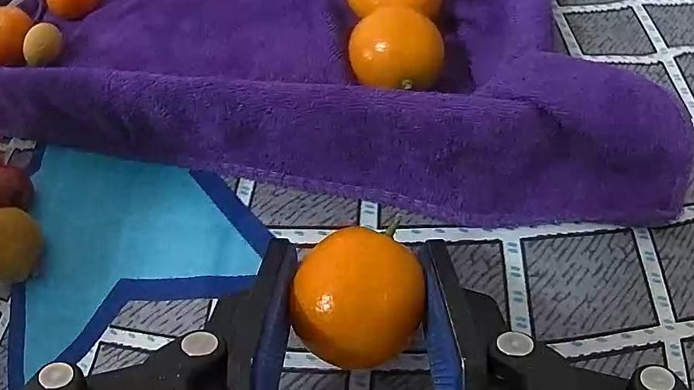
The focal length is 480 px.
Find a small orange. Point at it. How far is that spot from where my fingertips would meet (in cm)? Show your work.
Where the fingertips would meet: at (360, 263), depth ≈ 12.9 cm
Small orange: at (357, 296), depth ≈ 9.4 cm
Ahead = object depth − fingertip depth = 9.4 − 12.9 = -3.5 cm
Right of the fingertips ≈ -0.1 cm
Down from the fingertips ≈ -0.3 cm
Straight-line distance = √(ahead² + right² + down²) = √((-3.5)² + (-0.1)² + (-0.3)²) = 3.5 cm
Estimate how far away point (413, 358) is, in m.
0.114
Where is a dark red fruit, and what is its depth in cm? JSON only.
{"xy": [7, 187], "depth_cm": 15.0}
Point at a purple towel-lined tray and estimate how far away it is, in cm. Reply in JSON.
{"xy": [270, 100], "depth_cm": 13.5}
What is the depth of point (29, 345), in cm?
12.0
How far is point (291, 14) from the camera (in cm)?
21.7
